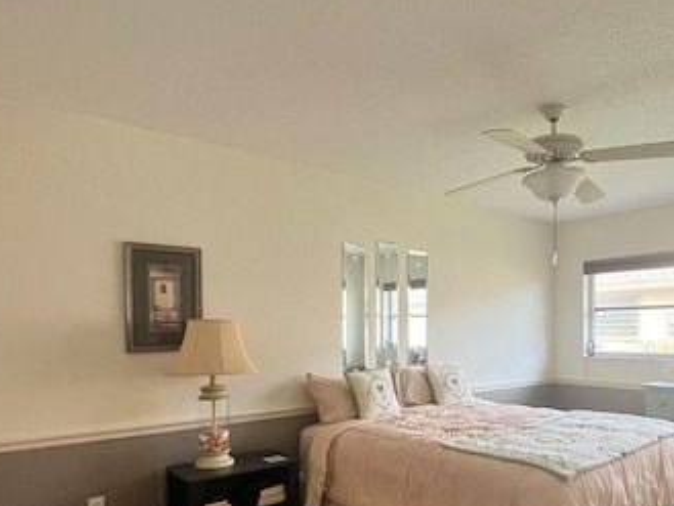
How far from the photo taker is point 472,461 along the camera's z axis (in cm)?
227

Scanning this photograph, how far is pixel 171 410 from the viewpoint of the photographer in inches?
127

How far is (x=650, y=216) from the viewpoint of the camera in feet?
14.2

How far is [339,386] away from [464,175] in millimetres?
1725

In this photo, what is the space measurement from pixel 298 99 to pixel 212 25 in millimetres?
626

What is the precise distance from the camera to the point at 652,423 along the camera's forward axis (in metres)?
2.69

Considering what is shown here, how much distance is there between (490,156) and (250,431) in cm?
231

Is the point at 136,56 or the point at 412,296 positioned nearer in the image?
the point at 136,56

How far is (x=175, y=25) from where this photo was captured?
89.6 inches

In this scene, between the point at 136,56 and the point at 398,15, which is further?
the point at 136,56

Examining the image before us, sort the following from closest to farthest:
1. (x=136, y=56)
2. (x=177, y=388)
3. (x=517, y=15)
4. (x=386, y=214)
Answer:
1. (x=517, y=15)
2. (x=136, y=56)
3. (x=177, y=388)
4. (x=386, y=214)

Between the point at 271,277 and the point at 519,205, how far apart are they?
2.37 metres

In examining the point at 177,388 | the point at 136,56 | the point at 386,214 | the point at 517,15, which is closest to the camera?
the point at 517,15

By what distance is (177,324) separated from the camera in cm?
328

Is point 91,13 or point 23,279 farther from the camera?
point 23,279

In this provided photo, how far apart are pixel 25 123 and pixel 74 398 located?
1.36 m

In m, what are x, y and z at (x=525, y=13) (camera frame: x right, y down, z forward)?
(0.68, -0.83, 1.91)

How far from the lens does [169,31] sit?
91.5 inches

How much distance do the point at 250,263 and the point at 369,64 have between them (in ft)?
5.27

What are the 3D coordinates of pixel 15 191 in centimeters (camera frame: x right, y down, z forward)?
(-146, -24, 305)

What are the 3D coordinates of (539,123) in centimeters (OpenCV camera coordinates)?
(111, -69, 282)

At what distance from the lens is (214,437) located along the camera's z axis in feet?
9.81

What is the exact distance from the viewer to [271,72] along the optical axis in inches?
101
